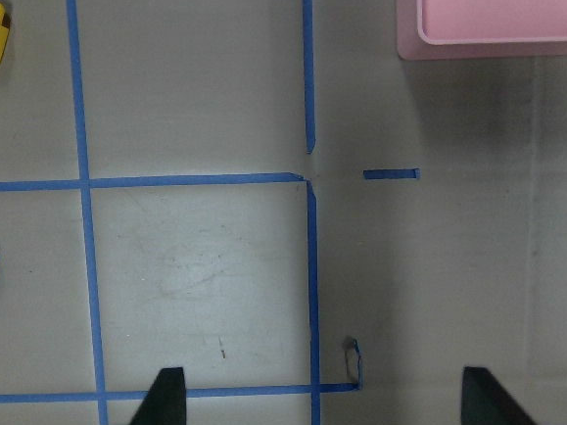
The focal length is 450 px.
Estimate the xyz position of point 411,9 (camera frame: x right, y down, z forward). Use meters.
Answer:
(0.119, -0.188, 0.415)

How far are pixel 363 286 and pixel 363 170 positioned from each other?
127 mm

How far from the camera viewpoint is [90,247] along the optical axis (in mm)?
492

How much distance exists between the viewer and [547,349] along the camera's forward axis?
0.508 meters

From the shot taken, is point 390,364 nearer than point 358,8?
No

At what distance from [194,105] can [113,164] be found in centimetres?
10.6

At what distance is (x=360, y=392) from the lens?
514 mm

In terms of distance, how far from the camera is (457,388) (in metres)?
0.513

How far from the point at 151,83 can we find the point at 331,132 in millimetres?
194

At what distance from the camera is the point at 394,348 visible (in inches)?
19.96

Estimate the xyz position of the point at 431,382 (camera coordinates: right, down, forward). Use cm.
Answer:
(16.8, 19.3, 51.2)

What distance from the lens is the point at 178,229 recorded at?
19.28 inches

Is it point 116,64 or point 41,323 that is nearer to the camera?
point 116,64

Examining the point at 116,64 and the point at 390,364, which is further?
the point at 390,364

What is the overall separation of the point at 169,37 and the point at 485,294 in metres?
0.436

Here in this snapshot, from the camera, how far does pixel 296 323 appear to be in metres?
0.503

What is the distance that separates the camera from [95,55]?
0.467 meters

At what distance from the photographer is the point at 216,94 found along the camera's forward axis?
47.2 centimetres

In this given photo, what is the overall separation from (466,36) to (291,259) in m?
0.297

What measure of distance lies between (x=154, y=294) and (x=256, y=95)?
0.791 ft

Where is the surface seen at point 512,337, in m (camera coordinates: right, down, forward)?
(0.258, 0.141, 0.506)
